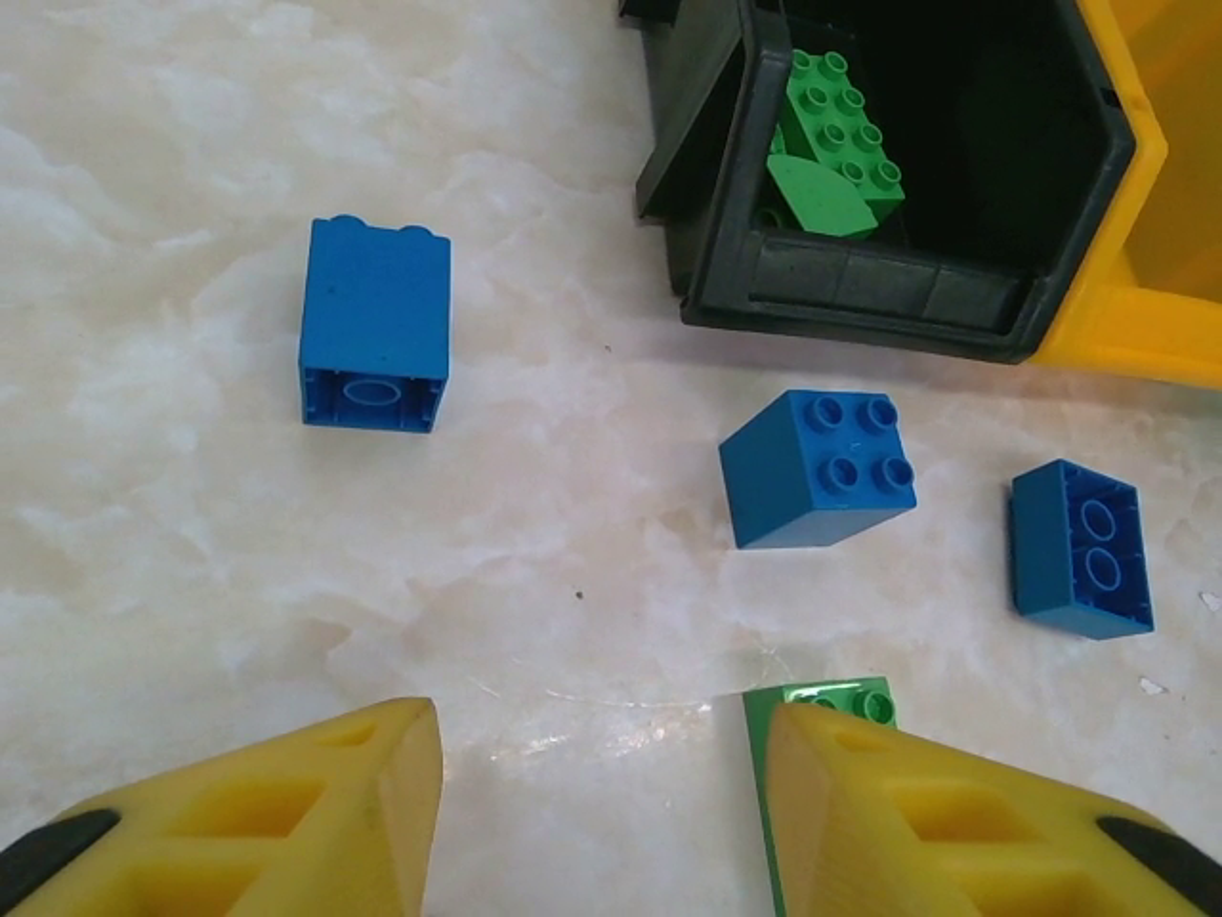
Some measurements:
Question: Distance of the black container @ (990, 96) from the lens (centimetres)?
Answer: 24.7 cm

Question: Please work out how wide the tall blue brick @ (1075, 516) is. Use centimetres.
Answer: 3.8 cm

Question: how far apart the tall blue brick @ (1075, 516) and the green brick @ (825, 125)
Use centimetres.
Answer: 15.0 cm

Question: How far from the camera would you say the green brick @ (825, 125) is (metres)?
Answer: 0.250 m

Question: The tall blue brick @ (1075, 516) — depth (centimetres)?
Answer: 23.1 cm

